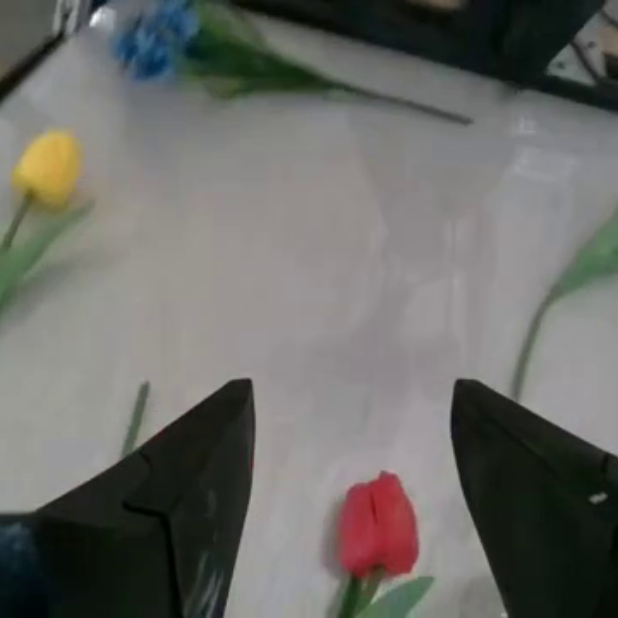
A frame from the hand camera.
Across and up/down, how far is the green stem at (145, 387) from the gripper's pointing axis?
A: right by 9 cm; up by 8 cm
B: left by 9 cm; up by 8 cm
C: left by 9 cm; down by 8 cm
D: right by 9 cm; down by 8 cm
C: left by 9 cm; down by 8 cm
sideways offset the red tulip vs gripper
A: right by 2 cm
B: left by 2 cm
A: right by 2 cm
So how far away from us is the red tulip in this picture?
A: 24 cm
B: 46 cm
A: 24 cm
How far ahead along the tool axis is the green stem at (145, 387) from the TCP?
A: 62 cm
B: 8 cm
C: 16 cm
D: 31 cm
C: 16 cm
